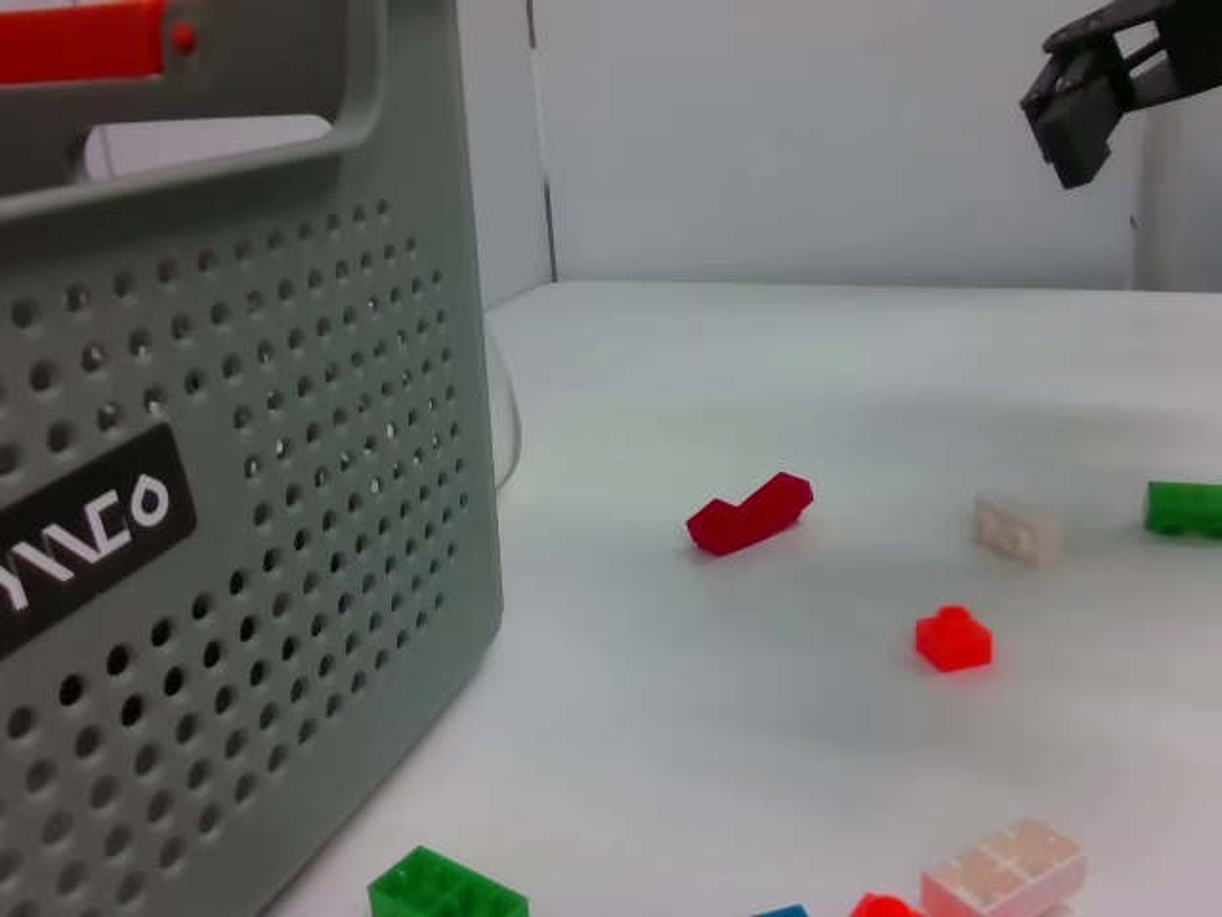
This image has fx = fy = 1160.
To bring the red block near (951, 639) to the green block near (426, 883), should the robot move it toward the left or the right side of the image?
Left.
In the camera image, is the red block near (951, 639) up or down from the green block near (426, 883)?
Up.
Is the red block near (951, 639) wider than 4.8 cm in width? Write 1 for yes and 0 for no.
0
